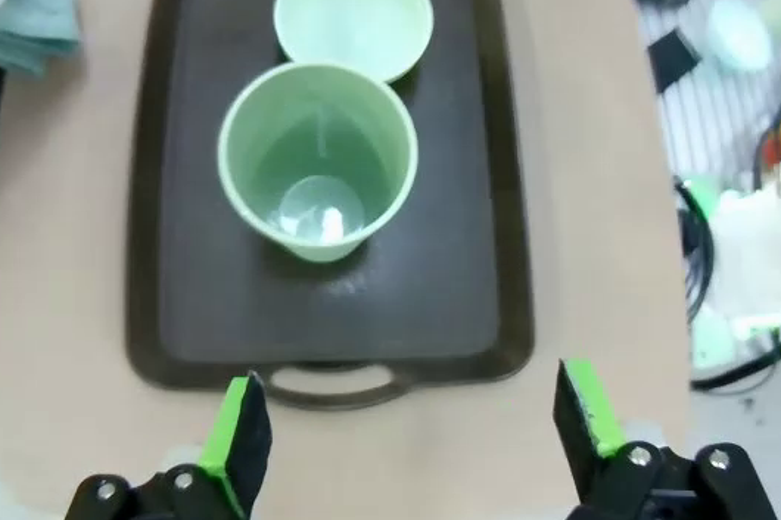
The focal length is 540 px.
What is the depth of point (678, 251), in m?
0.42
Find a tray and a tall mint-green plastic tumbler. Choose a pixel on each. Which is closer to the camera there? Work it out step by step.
Tray: at (429, 302), depth ≈ 38.4 cm
Tall mint-green plastic tumbler: at (317, 140), depth ≈ 32.3 cm
Compare the depths: 32.3 < 38.4
Closer: tall mint-green plastic tumbler
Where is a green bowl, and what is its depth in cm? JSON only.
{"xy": [354, 11], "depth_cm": 38.2}
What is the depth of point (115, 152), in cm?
38.5
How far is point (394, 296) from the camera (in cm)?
38.2
